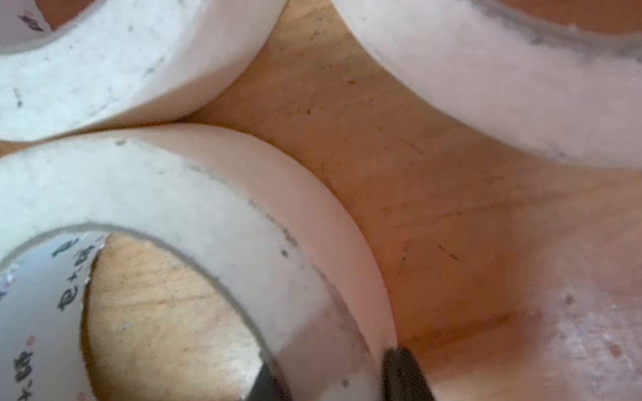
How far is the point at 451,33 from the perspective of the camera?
0.07 m

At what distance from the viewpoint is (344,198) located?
0.12m

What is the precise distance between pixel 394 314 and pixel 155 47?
0.273 ft

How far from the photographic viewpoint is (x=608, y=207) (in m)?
0.10

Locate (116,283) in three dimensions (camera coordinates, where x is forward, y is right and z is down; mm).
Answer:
(144, -62, 22)

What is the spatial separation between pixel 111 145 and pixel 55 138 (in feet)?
0.07

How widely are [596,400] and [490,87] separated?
8.1 cm

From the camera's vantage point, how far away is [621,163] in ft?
0.23

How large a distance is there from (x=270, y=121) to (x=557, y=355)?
0.293 feet

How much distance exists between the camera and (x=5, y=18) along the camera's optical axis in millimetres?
120

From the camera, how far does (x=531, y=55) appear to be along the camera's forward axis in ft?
0.22

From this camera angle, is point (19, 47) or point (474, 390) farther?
point (474, 390)

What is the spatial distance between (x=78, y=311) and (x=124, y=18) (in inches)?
3.59

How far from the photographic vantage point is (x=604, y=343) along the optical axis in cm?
10.8

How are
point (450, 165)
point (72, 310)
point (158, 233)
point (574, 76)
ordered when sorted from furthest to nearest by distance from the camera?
point (72, 310) → point (450, 165) → point (158, 233) → point (574, 76)

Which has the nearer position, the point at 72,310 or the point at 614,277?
the point at 614,277

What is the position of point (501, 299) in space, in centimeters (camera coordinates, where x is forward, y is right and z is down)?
(11.2, 4.4, 2.2)

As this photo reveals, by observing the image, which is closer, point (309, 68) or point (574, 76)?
point (574, 76)

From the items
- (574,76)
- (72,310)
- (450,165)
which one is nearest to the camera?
(574,76)

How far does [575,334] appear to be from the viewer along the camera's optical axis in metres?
0.11

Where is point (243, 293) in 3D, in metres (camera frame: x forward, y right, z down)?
(0.085, -0.014, 0.015)

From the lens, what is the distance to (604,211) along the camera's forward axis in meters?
0.10

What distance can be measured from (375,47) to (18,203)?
0.08 metres
